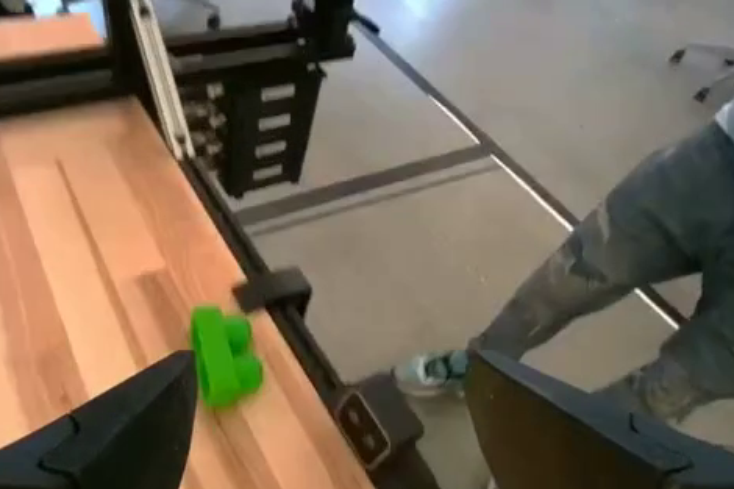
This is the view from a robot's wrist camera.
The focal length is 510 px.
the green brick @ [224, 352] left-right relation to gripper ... left
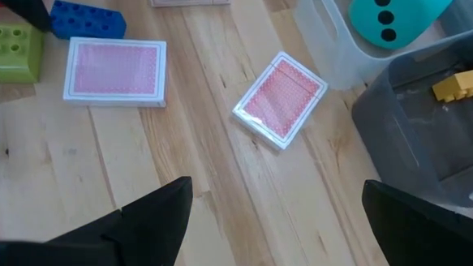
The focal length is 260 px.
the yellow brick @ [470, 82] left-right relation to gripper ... right
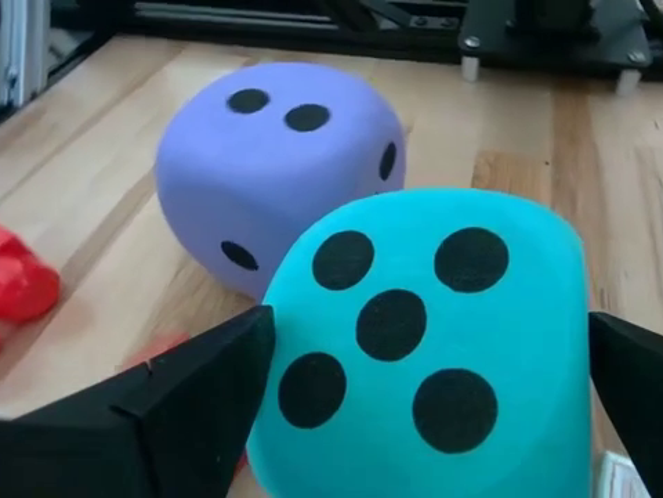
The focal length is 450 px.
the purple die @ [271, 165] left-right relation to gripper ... left
